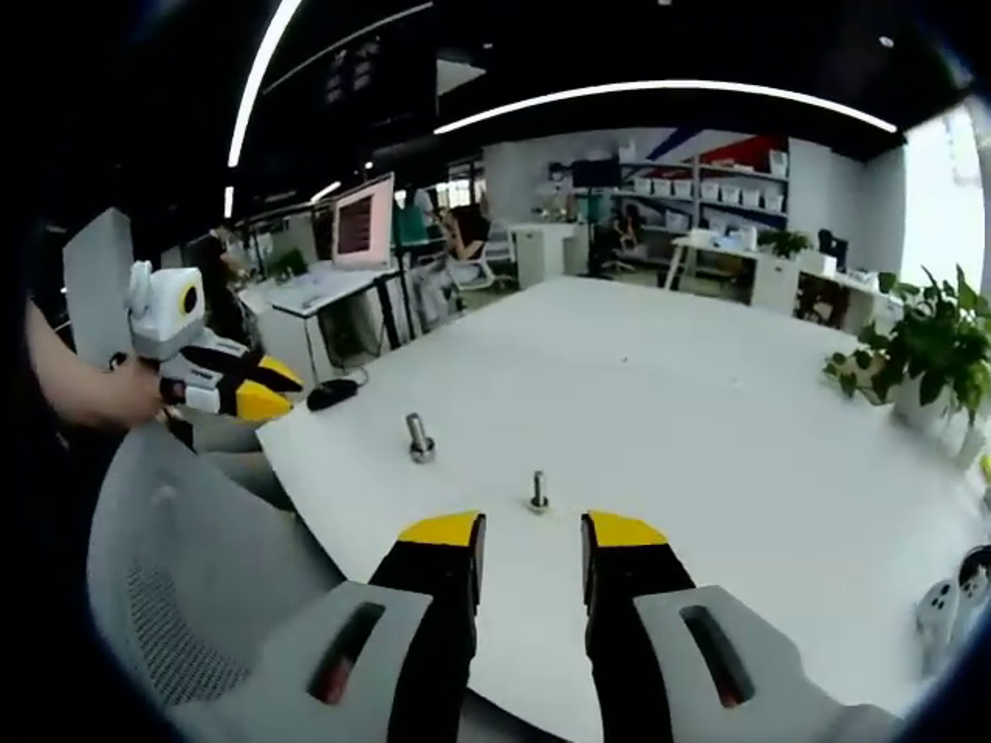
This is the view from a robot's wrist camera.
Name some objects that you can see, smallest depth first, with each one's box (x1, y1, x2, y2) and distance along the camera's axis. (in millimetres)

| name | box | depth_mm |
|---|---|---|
| metal bolt | [530, 471, 550, 512] | 327 |
| metal bolt | [406, 413, 435, 464] | 408 |
| white desk | [260, 279, 982, 741] | 429 |
| black computer mouse | [307, 379, 359, 412] | 541 |
| white desk | [238, 262, 409, 390] | 632 |
| computer monitor | [331, 173, 393, 268] | 742 |
| white cabinet | [751, 255, 799, 316] | 1997 |
| white storage bin | [720, 184, 740, 204] | 3516 |
| white storage bin | [701, 180, 720, 201] | 3704 |
| white storage bin | [674, 180, 692, 198] | 3995 |
| white storage bin | [666, 211, 689, 232] | 4277 |

